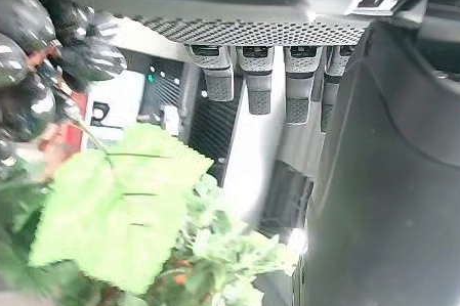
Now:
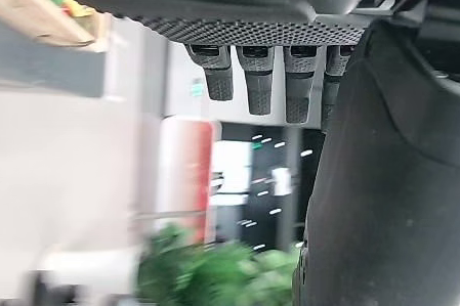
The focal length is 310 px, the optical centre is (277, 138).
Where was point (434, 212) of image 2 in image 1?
on the gripper
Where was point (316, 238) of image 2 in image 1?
on the gripper
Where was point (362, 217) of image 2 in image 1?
on the gripper
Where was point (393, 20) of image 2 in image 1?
on the gripper
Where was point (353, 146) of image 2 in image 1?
on the gripper
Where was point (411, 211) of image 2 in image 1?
on the gripper
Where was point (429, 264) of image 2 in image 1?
on the gripper
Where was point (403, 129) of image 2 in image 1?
on the gripper
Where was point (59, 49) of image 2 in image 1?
out of view
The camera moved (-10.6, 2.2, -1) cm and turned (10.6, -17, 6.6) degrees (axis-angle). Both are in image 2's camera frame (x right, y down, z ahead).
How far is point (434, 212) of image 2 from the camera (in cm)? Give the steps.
In image 1: it moves with the camera, so can't triangulate
Depth by eye ≈ 5.5 cm
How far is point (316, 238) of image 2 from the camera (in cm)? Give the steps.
In image 1: it moves with the camera, so can't triangulate
Depth by eye ≈ 7.7 cm
